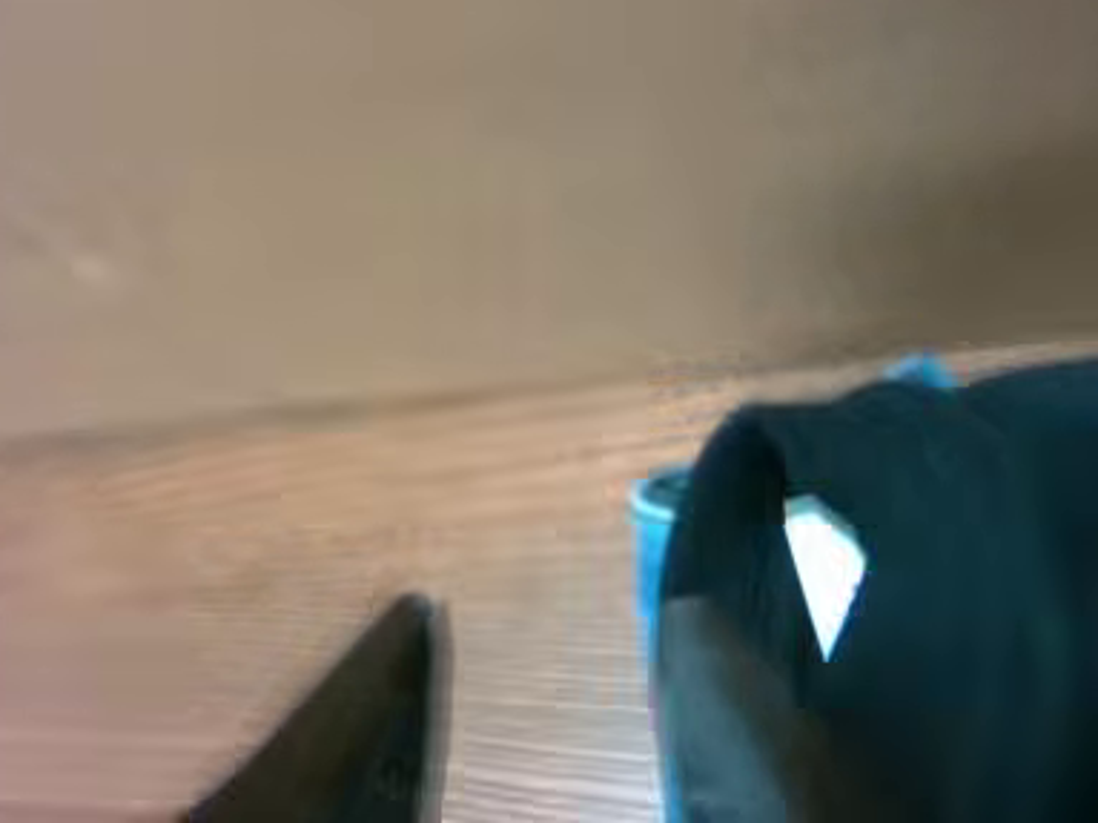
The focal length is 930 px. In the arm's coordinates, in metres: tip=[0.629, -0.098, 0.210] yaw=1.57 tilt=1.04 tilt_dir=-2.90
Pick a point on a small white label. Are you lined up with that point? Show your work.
Small white label: at (821, 537)
Going straight down, the gripper lands at: (832, 799)
Error right in the picture ≈ 0.025 m
Error up in the picture ≈ 0.020 m
Picture right, in the arm's axes = (cos(yaw), sin(yaw)) = (cos(1.57), sin(1.57)) = (0.001, 1.000)
Picture up, in the arm's axes = (-sin(yaw), cos(yaw)) = (-1.000, 0.001)
Move = error right × picture right + error up × picture up = 0.025 × (0.001, 1.000) + 0.020 × (-1.000, 0.001) = (-0.020, 0.025) m
New position = tip + move = (0.629, -0.098) + (-0.020, 0.025) = (0.609, -0.073) m
Length of the move = √((-0.020)² + 0.025²) = 0.032 m
Lined up (within 0.02 m)? 0.032 ≥ 0.02, so no
